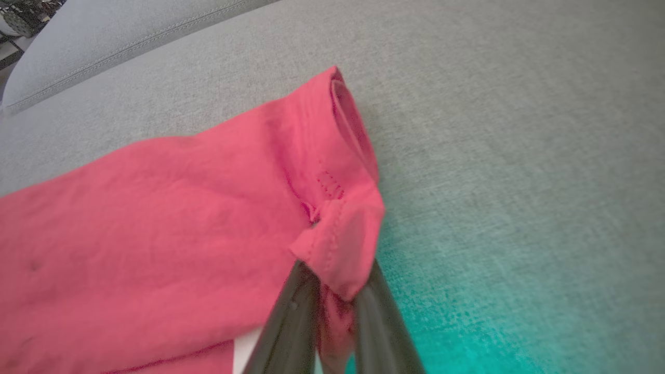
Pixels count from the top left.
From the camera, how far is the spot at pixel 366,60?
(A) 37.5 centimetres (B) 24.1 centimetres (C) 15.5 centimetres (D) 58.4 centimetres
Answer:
C
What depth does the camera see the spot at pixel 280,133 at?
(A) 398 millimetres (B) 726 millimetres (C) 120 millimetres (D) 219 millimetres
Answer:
C
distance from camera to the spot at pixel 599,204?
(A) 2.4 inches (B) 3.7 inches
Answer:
B
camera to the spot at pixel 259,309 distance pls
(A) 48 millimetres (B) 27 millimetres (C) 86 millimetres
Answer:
C
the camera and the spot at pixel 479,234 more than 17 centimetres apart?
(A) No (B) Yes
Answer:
A
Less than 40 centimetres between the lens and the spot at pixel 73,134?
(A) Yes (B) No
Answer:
A
